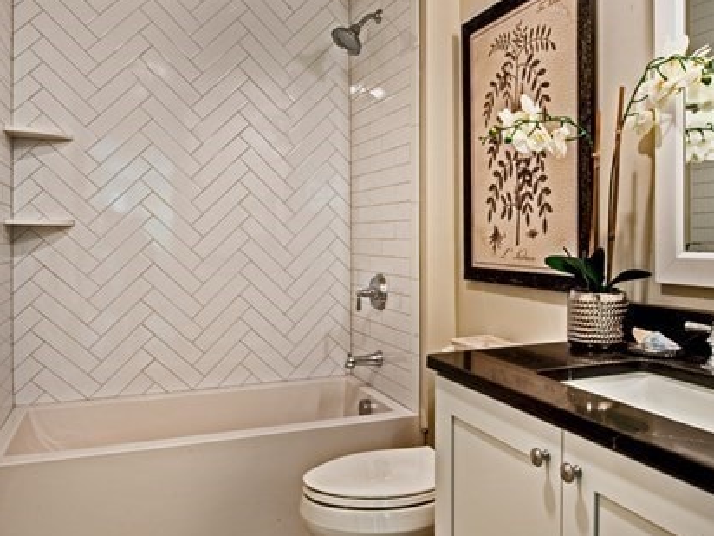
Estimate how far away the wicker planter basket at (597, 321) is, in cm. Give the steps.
Opposite edges: (597, 292), (597, 352)
Actual size ≈ 14.8 cm
Size in the image = 352 - 292 = 60 px
Focal length ≈ 700 px
Distance from the camera = focal length × actual size / size in the image = 700 × 14.8 / 60 = 172.7 cm
